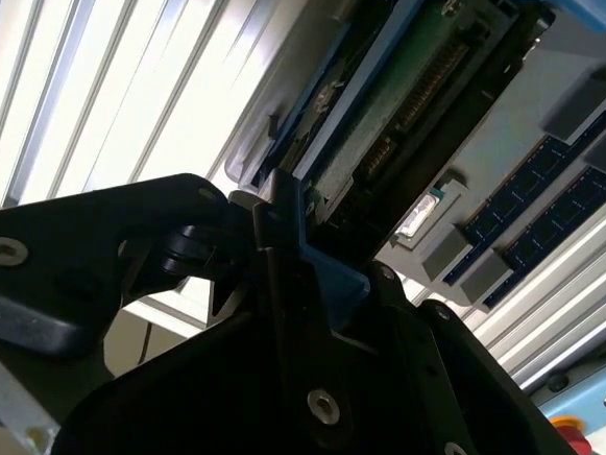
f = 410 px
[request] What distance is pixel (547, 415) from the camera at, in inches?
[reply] 13.2
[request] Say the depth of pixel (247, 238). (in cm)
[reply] 10.8
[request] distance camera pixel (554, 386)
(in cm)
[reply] 34.3
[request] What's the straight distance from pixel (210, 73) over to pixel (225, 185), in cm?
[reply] 6.7
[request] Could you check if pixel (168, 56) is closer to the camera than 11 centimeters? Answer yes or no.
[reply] no
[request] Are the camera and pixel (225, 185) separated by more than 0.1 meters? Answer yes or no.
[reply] yes
